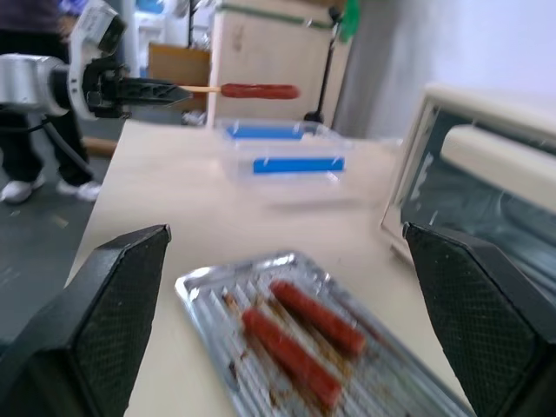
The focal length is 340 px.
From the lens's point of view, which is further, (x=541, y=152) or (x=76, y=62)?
(x=76, y=62)

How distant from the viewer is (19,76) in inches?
13.23

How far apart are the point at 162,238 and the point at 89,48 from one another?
1.105ft

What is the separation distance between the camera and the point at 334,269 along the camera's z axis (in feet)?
1.251

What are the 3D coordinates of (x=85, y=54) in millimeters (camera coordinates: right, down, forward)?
(-189, -156, 338)

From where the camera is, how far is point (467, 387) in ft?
0.234

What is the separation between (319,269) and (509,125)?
21.2cm

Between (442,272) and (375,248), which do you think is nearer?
(442,272)

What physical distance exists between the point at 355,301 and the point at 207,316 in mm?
138

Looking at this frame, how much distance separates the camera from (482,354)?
0.220 ft

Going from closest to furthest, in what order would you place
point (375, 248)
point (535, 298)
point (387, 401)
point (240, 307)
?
point (535, 298) → point (387, 401) → point (240, 307) → point (375, 248)

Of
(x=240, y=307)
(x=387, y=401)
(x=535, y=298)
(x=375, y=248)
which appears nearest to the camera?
(x=535, y=298)

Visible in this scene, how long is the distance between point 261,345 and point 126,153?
18.22 inches

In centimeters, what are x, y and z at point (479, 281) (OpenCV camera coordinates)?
(4.2, 1.5, 6.9)

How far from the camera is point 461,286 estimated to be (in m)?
0.074

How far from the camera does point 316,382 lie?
233 mm

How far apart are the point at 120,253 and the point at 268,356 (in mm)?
212

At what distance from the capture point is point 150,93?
0.360 m

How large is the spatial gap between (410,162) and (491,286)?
33.5 cm

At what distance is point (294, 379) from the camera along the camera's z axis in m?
0.243

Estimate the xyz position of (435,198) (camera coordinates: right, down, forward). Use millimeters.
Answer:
(175, -12, 367)

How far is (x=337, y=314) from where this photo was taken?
30.5cm

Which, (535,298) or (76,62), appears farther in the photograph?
(76,62)
